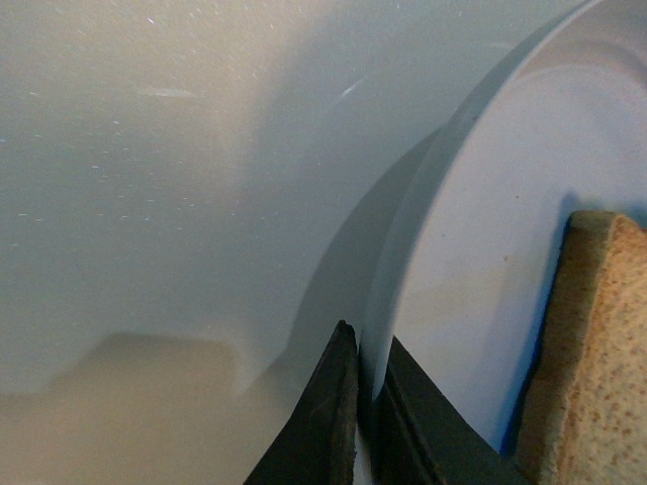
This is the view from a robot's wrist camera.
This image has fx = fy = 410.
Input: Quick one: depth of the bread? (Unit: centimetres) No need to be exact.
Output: 13cm
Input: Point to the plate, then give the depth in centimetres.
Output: (474,253), 12cm
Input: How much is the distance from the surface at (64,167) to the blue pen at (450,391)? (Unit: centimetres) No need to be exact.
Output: I can't spot any blue pen.
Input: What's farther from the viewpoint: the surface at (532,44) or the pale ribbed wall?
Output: I can't tell, because I don't see any pale ribbed wall.
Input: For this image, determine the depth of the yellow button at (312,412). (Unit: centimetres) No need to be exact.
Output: No yellow button in view, so I can't say.
